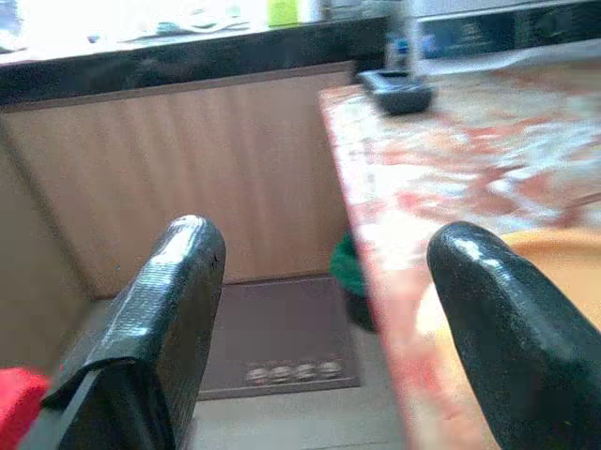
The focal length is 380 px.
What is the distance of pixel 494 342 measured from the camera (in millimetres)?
70

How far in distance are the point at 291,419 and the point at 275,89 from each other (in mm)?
848

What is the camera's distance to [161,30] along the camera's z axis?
106.4cm

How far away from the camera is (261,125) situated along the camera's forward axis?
104.7 cm

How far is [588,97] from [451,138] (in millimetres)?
263

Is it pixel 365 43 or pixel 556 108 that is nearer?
pixel 556 108

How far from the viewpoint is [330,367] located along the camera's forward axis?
1032 millimetres

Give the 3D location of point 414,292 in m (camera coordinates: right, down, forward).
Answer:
(0.072, 0.044, 0.243)

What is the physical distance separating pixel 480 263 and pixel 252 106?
1.01 metres

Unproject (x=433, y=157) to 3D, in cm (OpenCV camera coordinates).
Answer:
(14.7, -7.6, 42.4)

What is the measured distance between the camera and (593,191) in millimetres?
326

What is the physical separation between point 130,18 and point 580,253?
1227mm

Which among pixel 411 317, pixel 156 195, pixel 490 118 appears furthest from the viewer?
pixel 156 195

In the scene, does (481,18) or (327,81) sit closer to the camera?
(481,18)

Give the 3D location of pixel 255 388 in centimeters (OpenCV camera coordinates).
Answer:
(-12.9, 43.9, 99.8)

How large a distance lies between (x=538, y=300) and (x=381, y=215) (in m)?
0.27

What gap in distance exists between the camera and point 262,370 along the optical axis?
1.04m

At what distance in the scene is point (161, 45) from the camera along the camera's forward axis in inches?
36.95

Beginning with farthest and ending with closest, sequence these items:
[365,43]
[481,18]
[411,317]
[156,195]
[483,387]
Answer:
[156,195], [365,43], [481,18], [411,317], [483,387]

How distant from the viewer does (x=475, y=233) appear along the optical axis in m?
0.09

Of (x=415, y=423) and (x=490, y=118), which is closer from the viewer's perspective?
(x=415, y=423)

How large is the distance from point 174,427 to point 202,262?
32 mm

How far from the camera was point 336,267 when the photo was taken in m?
1.00
